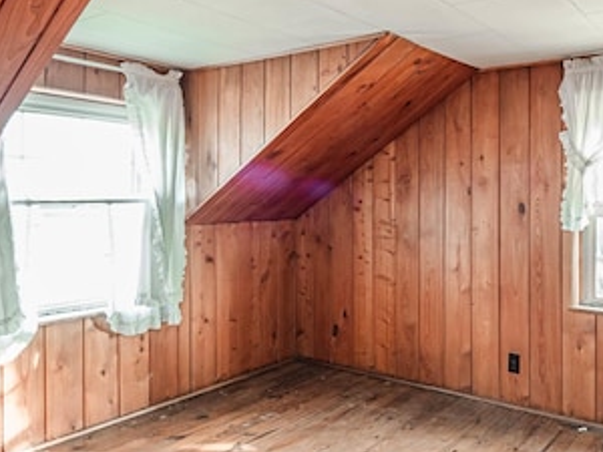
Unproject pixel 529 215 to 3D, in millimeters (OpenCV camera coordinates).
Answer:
(1380, -62, 3101)

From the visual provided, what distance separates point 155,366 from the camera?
143 inches

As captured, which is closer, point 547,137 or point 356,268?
point 547,137

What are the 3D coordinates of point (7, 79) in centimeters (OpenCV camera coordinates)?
(-98, -52, 213)

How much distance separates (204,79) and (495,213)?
1.99 m

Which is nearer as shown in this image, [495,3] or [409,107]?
[495,3]

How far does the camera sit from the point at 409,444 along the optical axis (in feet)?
9.42

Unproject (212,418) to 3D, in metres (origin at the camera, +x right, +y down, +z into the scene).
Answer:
(-0.47, 1.11, 3.40)

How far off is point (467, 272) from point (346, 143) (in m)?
1.13

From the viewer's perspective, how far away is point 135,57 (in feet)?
11.0

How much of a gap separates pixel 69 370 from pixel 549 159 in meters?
2.89

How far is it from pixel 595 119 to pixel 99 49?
8.97ft

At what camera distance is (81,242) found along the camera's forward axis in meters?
3.34

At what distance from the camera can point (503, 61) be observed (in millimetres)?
3007

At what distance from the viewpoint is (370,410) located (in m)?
3.35

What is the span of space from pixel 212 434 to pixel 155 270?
39.6 inches

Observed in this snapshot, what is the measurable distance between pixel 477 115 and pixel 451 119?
0.19 m

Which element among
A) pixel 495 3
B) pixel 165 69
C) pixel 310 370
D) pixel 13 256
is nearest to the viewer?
pixel 495 3

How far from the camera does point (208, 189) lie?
3.51 meters

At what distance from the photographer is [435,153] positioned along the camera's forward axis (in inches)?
139

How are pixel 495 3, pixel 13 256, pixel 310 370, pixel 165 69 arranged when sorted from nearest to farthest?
1. pixel 495 3
2. pixel 13 256
3. pixel 165 69
4. pixel 310 370

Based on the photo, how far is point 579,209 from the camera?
2836 millimetres

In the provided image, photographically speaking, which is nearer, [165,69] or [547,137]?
[547,137]
